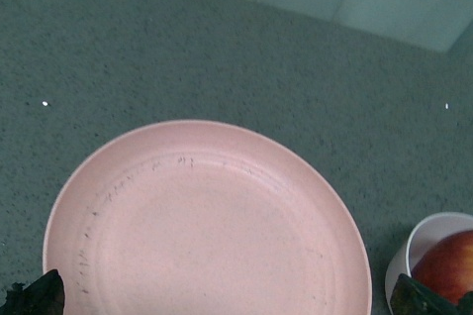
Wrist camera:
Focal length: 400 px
Between the apple at (468, 260) and the plate at (208, 257), the object the gripper's fingertips would have to travel a shorter distance to reach is the plate.
Left/right direction to push the plate at (208, 257) to the bowl at (437, 227): right.
